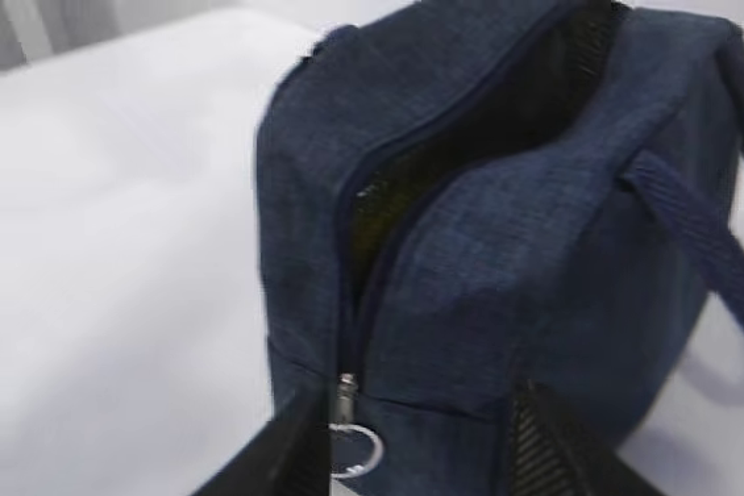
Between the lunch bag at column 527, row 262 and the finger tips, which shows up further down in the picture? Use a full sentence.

In the picture, the finger tips appear further down.

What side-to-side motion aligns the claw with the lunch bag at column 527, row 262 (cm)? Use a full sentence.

Relative to the jaws, the side-to-side position of the lunch bag at column 527, row 262 is 3.3 cm to the right.

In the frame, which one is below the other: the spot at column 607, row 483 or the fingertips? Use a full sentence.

The spot at column 607, row 483 appears below the fingertips in the frame.

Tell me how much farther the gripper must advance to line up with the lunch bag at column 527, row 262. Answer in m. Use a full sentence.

Ignoring sideways offset, the lunch bag at column 527, row 262 is ahead of the fingertips along the approach axis by 0.072 m.

